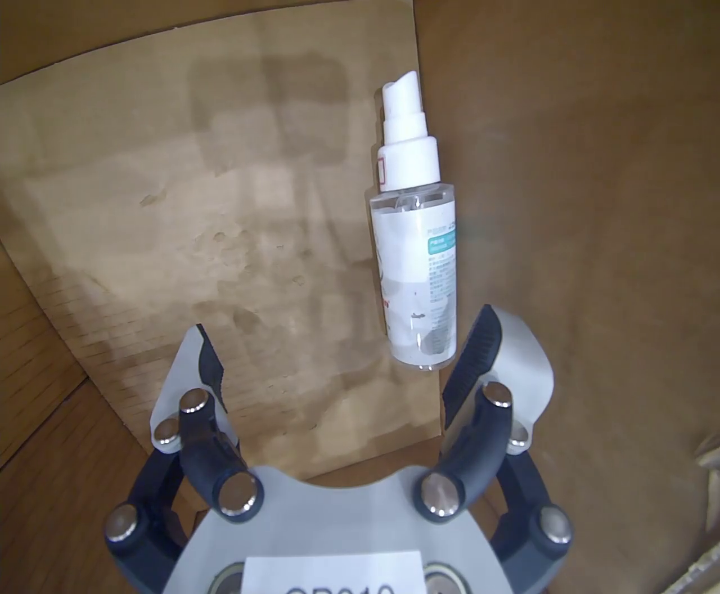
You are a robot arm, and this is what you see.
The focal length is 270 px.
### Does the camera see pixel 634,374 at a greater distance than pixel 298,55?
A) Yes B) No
B

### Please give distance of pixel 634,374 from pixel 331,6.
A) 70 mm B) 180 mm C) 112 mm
B

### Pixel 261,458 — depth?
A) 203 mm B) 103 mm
A

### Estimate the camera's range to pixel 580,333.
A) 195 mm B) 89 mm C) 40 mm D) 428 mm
B

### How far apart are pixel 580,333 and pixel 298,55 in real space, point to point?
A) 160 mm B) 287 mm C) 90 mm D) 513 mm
A

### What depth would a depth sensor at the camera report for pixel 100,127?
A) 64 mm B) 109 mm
B

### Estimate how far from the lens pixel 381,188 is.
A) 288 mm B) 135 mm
B

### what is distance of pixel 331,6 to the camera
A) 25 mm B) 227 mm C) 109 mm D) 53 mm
C

